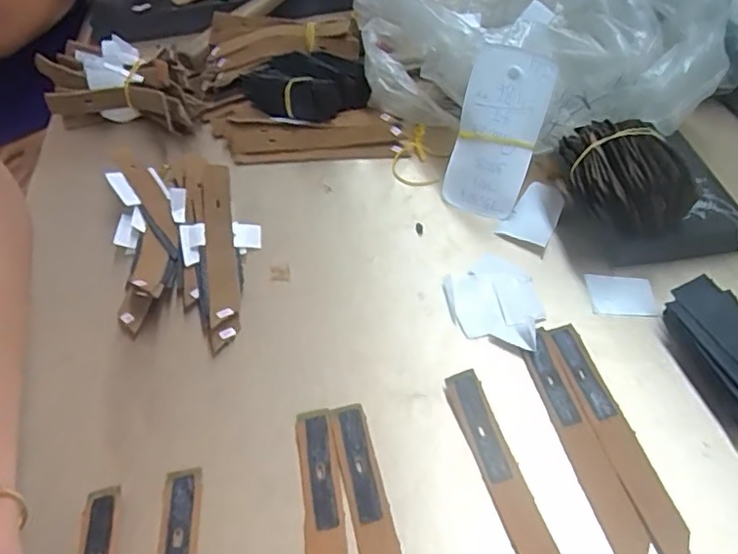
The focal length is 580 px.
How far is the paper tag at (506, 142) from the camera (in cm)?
36.9
